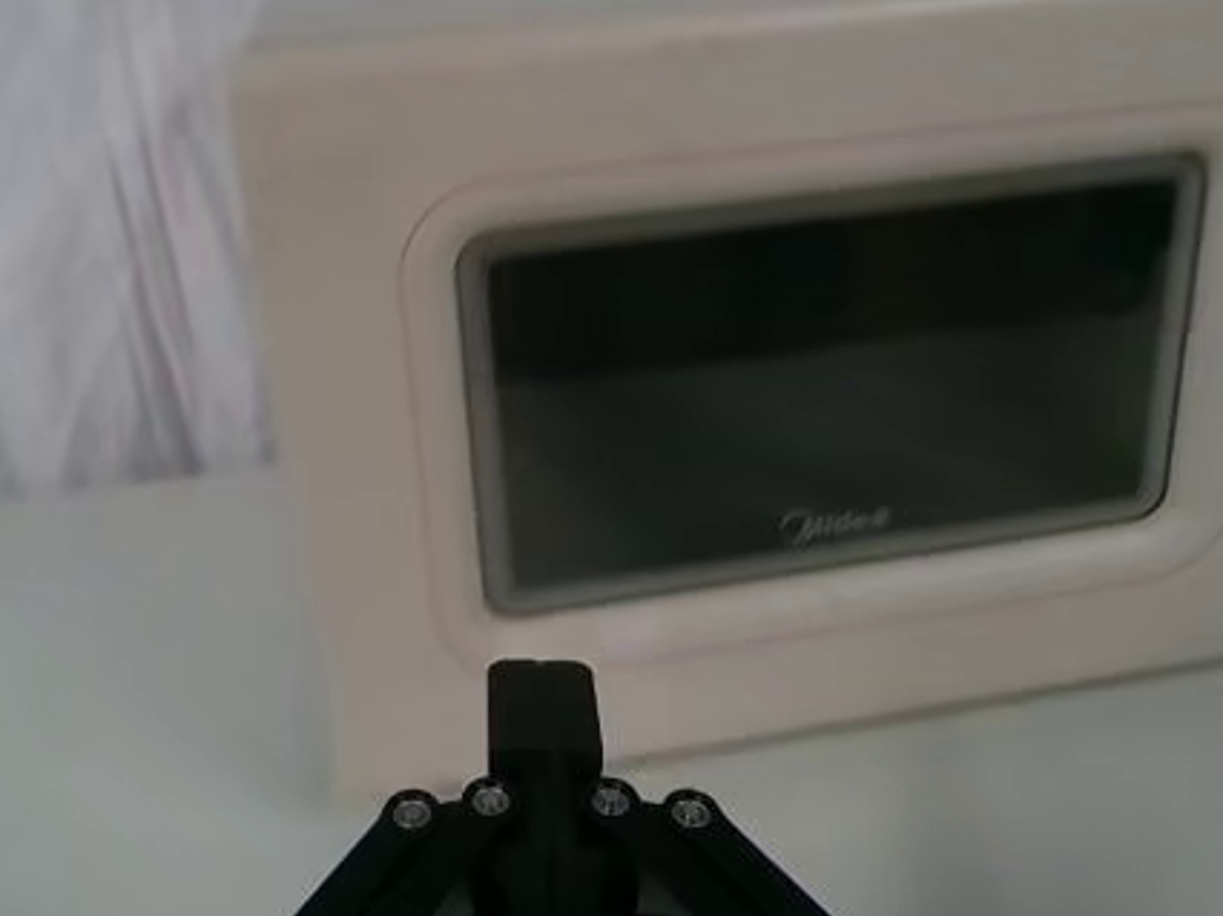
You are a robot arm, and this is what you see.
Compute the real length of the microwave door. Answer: 22.7 cm.
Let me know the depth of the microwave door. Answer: 34.6 cm.
